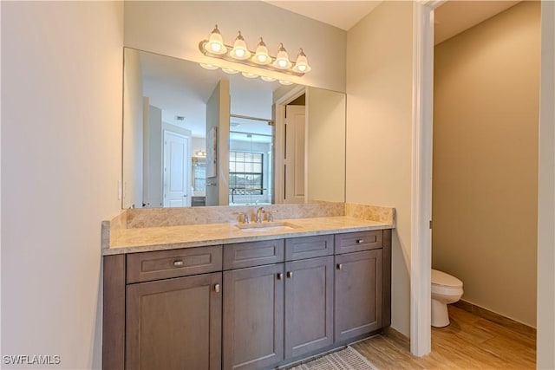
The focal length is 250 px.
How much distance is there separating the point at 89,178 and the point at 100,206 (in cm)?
21

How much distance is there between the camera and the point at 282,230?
1.87 meters

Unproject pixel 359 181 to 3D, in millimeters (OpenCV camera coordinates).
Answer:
(737, -31, 2260)

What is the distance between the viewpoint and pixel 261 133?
221cm

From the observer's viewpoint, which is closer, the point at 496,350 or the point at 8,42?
the point at 8,42

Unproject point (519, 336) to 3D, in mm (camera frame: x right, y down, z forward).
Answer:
(1905, 1193, 1975)

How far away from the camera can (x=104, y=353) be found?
1.16m

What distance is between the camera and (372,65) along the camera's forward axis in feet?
7.06

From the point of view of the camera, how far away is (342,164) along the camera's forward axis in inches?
96.2

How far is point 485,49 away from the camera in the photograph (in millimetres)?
2287

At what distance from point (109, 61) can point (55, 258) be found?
1.04m

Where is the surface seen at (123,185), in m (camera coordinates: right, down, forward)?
(-0.97, 0.01, 1.58)

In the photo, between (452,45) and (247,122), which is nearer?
(247,122)

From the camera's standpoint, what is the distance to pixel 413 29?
5.82 ft

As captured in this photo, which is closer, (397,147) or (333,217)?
(397,147)

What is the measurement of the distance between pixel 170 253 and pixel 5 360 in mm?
807

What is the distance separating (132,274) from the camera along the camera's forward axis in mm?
1208

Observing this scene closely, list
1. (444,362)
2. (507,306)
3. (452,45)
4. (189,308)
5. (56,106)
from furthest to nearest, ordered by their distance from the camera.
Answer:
1. (452,45)
2. (507,306)
3. (444,362)
4. (189,308)
5. (56,106)

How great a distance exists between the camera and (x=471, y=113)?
7.89 feet

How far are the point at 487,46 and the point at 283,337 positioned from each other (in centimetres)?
297

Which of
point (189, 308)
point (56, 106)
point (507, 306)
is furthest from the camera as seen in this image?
point (507, 306)

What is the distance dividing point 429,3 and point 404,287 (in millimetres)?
1988

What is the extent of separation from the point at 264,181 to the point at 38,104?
1.70 meters
